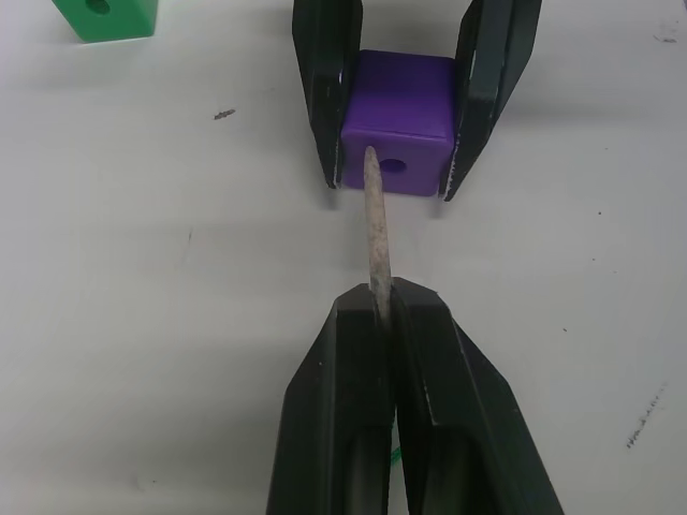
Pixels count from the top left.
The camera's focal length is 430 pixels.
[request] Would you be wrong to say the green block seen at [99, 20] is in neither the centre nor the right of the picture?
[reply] No.
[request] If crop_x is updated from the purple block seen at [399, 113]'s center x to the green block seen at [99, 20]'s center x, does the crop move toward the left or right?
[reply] Left.
